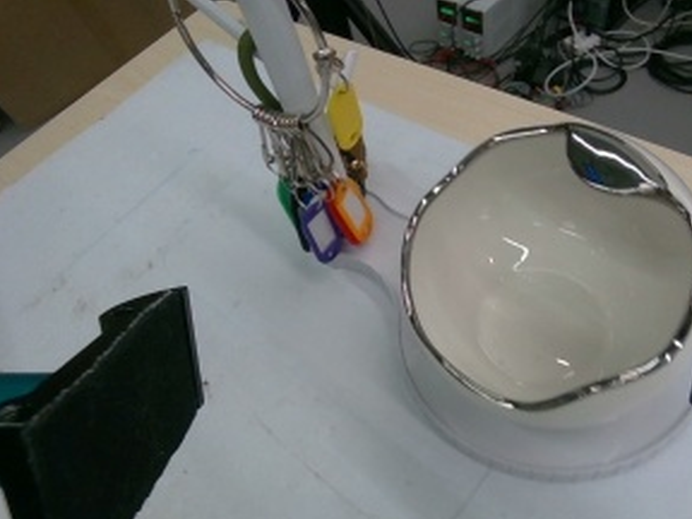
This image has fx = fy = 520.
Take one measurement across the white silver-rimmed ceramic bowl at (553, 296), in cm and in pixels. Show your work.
Real span ~ 16.3 cm
Edge pixels: (557, 123), (557, 479)
Span in the image = 479 - 123 = 356 px
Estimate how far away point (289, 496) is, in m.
0.275
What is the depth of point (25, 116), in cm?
160.4
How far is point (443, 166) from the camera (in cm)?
37.9
